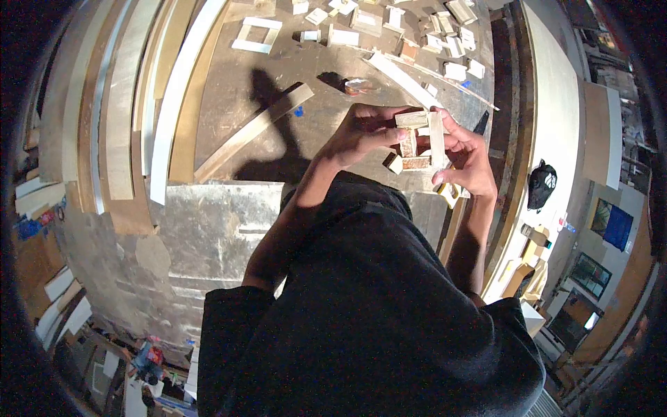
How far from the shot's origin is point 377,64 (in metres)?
0.504

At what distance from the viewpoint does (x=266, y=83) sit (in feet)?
1.556

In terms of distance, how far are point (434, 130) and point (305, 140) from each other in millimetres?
381

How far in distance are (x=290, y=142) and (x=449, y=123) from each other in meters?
0.412

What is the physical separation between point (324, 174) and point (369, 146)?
0.078m

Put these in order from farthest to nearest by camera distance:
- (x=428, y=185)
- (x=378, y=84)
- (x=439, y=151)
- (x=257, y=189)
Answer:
(x=257, y=189) → (x=428, y=185) → (x=378, y=84) → (x=439, y=151)

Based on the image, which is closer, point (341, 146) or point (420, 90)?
point (341, 146)

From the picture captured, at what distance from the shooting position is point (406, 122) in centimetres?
25.0

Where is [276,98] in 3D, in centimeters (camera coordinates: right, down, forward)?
(-16.0, -28.4, 49.3)

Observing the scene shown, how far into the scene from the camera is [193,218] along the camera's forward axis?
1.176 meters

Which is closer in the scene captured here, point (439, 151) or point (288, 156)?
point (439, 151)

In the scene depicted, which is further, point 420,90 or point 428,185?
point 428,185

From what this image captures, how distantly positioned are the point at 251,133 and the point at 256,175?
11.5 centimetres

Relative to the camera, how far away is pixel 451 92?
0.568m

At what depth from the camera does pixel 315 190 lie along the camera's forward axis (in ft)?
1.018

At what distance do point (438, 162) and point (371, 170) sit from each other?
36.3 cm

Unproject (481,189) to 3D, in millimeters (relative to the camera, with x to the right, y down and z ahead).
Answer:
(207, -26, 259)

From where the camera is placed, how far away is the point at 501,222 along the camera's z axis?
3.264 ft

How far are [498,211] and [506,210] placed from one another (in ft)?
0.249

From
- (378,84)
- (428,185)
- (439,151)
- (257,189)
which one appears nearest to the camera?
(439,151)

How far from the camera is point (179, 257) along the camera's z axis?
3.932 ft

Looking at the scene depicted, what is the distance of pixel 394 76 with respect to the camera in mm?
523

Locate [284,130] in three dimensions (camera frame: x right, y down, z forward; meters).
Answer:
(-0.140, -0.203, 0.529)
